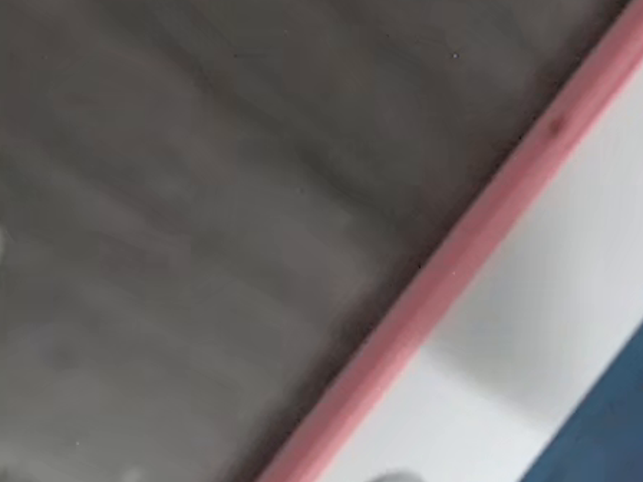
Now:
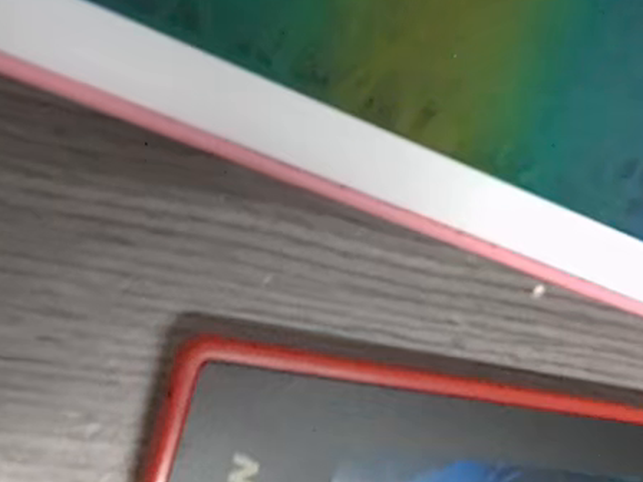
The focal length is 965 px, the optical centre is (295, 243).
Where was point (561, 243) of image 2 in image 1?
out of view
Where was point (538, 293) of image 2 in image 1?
out of view
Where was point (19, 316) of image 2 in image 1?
out of view
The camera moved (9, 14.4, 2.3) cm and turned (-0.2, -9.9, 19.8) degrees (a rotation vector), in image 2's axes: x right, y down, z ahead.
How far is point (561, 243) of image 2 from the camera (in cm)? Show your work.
In image 1: out of view, so can't triangulate
Depth ≈ 15.6 cm
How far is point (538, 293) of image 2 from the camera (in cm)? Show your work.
In image 1: out of view, so can't triangulate
Depth ≈ 16.2 cm
